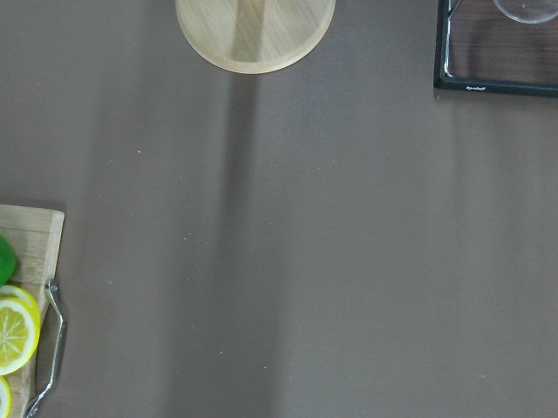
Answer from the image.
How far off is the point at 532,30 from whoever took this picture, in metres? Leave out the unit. 0.349
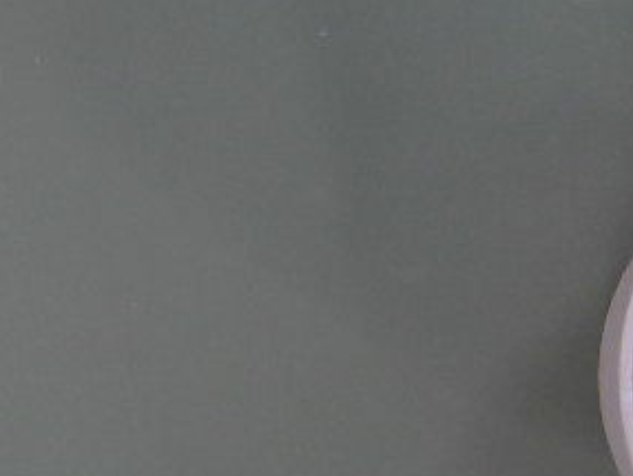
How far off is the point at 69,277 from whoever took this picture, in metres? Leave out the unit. 0.294
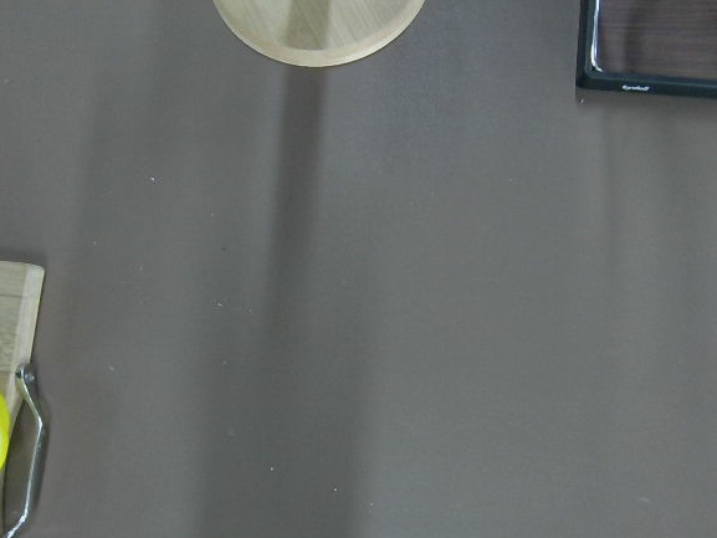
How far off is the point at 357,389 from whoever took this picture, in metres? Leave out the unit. 0.336
